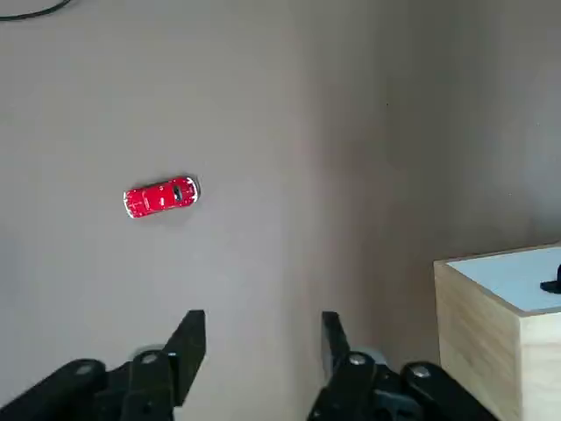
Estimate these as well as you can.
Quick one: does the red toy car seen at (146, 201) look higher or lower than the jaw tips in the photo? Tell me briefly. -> The red toy car seen at (146, 201) is higher in the photo.
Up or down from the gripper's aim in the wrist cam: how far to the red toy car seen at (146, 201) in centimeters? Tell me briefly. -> Approximately 2.5 cm up.
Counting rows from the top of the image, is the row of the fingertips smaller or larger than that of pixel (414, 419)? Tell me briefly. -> The row number is smaller for the fingertips.
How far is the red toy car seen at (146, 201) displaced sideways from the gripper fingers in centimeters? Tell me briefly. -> Just about 20.6 cm left.
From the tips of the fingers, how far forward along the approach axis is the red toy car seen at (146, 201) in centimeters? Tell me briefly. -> 36.9 cm forward.
